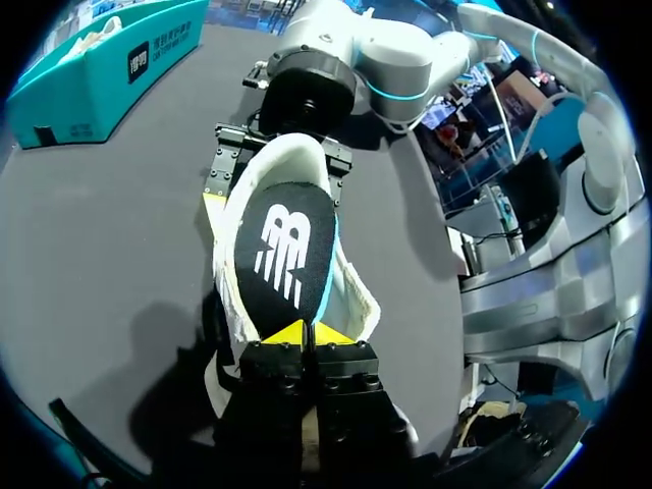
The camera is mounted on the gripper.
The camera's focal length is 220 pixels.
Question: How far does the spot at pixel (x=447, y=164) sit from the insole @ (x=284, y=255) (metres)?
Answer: 3.146

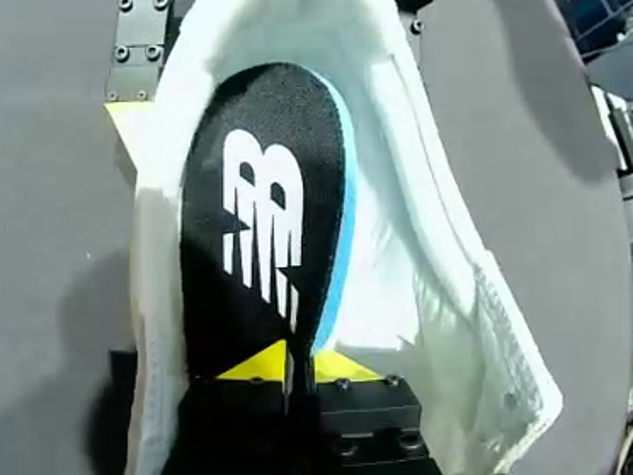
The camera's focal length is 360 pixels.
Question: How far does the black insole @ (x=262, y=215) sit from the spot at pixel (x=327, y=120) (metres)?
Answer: 0.035

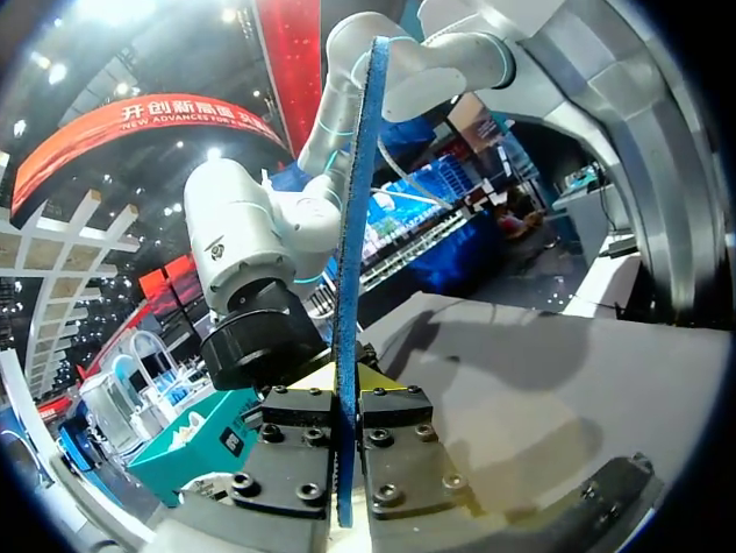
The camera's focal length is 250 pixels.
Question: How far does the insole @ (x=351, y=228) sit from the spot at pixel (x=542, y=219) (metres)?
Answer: 3.833

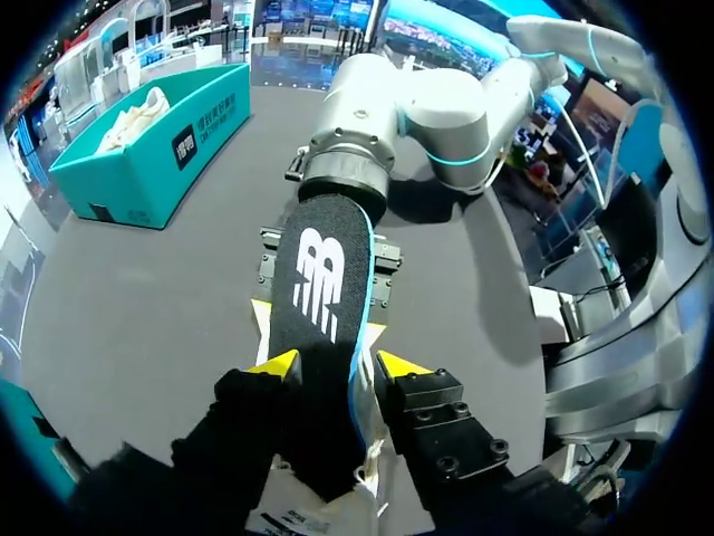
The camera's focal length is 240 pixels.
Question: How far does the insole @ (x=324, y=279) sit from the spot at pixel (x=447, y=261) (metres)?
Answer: 0.259

